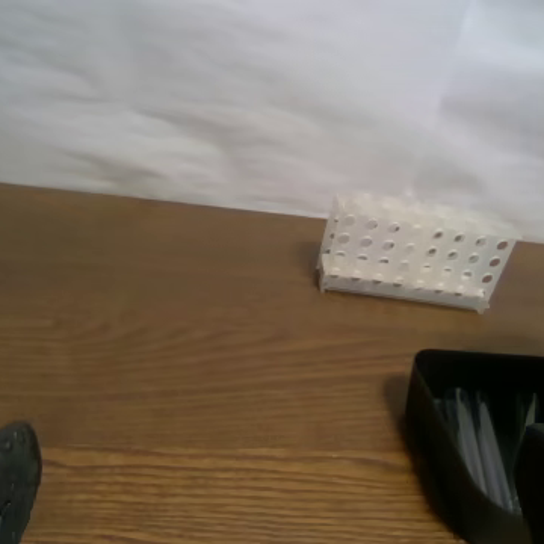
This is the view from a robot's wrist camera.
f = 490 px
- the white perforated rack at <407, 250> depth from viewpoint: 0.49 metres.
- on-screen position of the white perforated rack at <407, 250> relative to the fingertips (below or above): Above.
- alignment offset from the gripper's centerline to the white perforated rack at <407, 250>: Right: 0.11 metres, then down: 0.12 metres.
